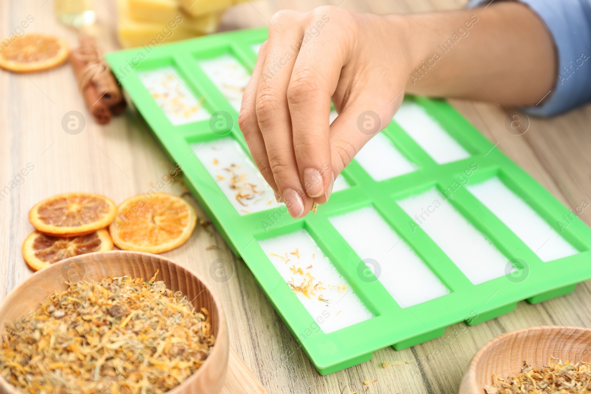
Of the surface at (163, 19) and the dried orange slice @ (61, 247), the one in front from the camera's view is the dried orange slice @ (61, 247).
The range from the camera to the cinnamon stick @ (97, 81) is 62.0cm.
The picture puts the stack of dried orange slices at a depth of 51.9cm.
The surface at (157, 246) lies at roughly 51.7cm from the camera.
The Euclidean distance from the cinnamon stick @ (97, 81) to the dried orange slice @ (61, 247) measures 16.2cm.
